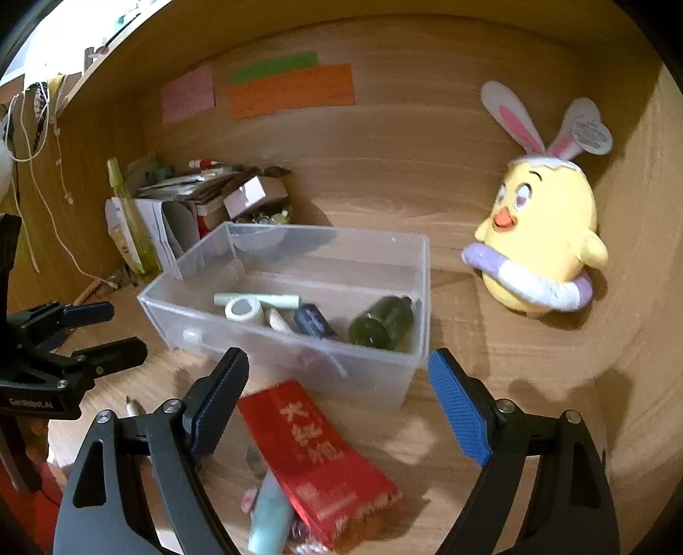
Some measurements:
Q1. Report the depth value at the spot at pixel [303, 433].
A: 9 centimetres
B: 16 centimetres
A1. B

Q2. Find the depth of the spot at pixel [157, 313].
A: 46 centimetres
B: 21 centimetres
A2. B

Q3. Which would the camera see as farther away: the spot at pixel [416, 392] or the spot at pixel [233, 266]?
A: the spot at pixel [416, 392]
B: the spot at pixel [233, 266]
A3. B

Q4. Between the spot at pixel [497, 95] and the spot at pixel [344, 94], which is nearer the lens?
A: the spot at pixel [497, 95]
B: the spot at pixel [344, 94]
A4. A

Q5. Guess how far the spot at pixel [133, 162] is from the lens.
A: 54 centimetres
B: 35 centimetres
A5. B

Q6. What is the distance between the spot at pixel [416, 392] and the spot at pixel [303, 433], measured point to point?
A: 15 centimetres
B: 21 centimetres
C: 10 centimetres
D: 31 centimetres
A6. C

